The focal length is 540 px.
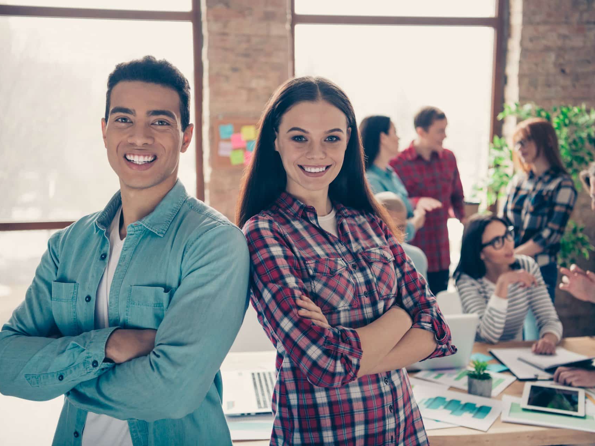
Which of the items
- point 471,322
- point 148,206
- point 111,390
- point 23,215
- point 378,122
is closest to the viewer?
point 111,390

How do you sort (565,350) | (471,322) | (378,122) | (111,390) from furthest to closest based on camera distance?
(378,122)
(565,350)
(471,322)
(111,390)

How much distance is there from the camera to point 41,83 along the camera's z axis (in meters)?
4.10

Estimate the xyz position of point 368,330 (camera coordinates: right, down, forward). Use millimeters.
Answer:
(172, 261, 1294)

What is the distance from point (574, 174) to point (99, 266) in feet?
11.7

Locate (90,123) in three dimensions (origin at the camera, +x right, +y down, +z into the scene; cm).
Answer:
(-160, -77, 418)

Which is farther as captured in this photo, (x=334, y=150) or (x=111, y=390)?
(x=334, y=150)

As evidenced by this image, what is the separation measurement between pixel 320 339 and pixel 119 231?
1.91 ft

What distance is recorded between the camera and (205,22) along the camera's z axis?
4010mm

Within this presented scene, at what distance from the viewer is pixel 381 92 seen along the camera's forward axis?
456 cm

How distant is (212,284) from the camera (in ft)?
3.84

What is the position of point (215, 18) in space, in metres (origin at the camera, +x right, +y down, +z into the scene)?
(-0.59, -1.49, 3.91)

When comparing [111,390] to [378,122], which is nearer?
[111,390]

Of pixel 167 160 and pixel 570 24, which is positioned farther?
pixel 570 24

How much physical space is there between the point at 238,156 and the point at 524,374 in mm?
2716

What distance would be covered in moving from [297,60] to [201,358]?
11.8ft

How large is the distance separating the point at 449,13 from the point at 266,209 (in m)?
3.72

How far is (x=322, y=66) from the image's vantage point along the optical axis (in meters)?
4.43

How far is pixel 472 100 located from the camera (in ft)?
15.1

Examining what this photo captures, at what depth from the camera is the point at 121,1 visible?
13.5 feet

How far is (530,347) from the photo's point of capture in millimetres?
2265

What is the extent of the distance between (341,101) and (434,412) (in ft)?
3.29

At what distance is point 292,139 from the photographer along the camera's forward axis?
1399mm
